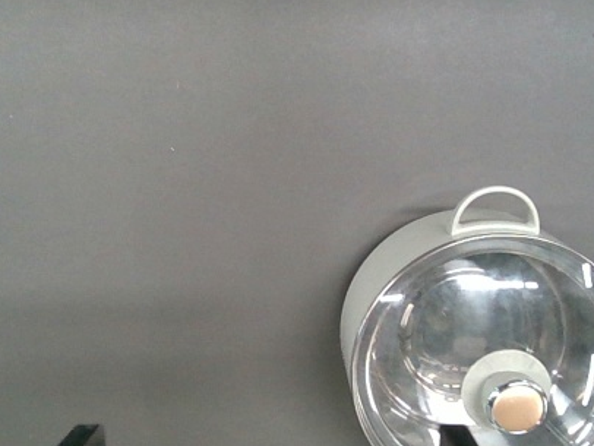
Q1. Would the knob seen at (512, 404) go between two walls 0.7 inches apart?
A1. nope

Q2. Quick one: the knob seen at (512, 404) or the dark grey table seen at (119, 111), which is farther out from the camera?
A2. the dark grey table

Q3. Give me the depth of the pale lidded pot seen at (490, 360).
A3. 17.1 inches

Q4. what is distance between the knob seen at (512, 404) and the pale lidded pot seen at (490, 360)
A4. 1.4 inches

